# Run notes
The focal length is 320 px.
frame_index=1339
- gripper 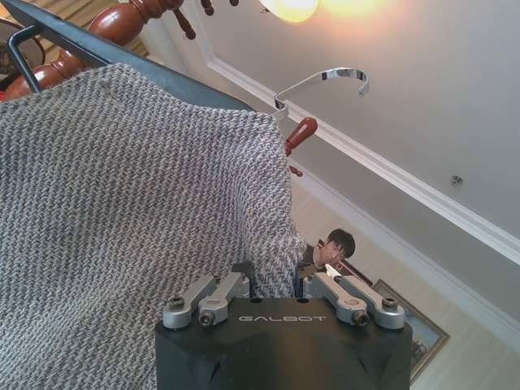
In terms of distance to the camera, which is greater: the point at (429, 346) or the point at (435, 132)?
the point at (429, 346)
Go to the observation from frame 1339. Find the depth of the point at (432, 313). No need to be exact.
3.2 metres
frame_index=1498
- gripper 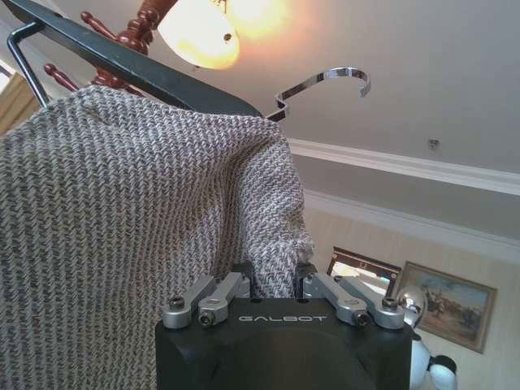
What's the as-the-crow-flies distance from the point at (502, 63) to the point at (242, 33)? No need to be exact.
1.6 metres
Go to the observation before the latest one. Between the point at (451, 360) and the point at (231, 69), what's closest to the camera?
the point at (451, 360)
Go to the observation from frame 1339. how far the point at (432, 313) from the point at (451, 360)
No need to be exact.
0.4 metres
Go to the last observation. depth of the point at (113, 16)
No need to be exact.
2.7 metres
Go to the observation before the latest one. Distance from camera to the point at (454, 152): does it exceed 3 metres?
nope
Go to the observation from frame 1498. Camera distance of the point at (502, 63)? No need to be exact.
1.6 metres
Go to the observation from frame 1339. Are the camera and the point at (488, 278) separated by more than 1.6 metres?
yep
